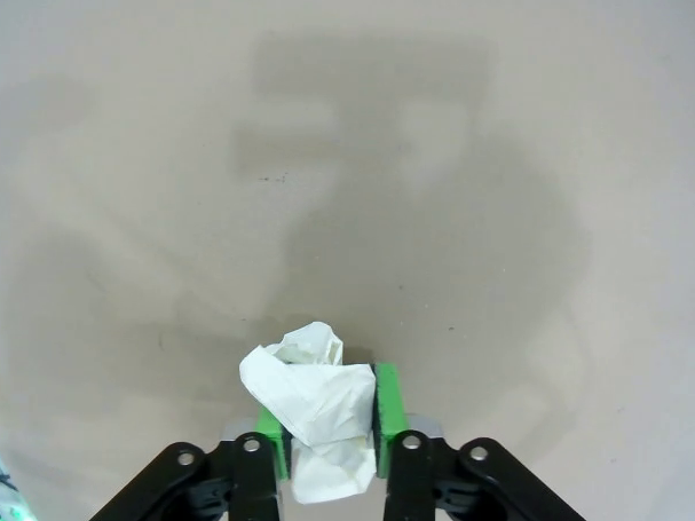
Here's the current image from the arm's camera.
farther of the paper at column 300, row 381 and pixel column 136, row 497	the paper at column 300, row 381
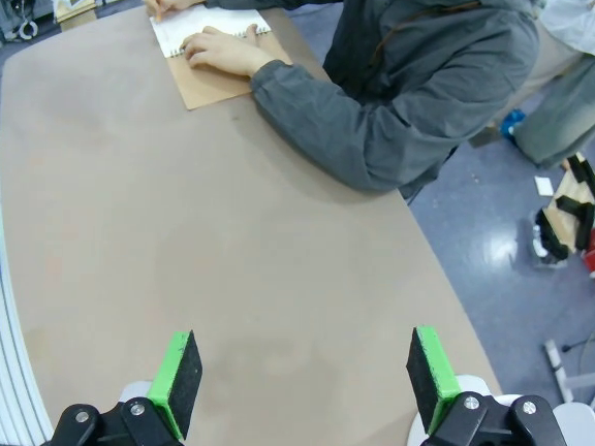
farther of the spiral notebook at column 218, row 19 and pixel column 273, row 400	the spiral notebook at column 218, row 19
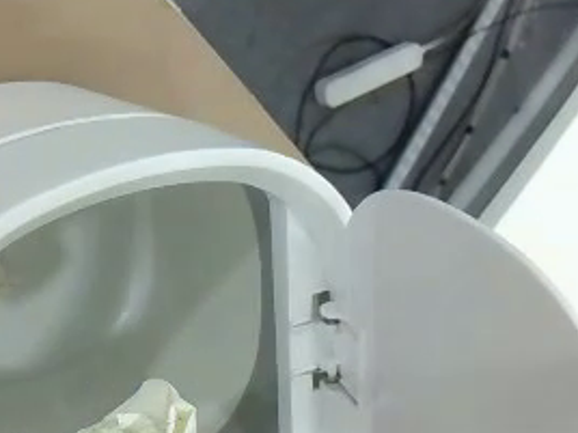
farther of pixel column 490, row 46 and pixel column 268, row 328	pixel column 490, row 46
